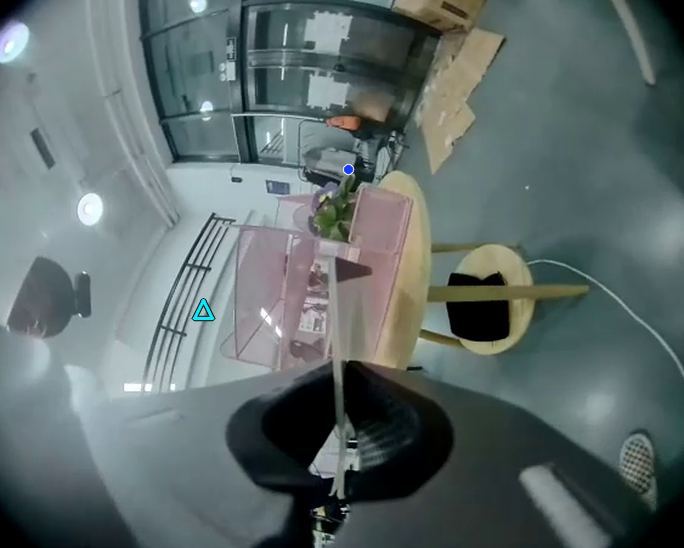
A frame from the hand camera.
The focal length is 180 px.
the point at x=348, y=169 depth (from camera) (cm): 252
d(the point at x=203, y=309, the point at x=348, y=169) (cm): 315
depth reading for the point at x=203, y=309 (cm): 256
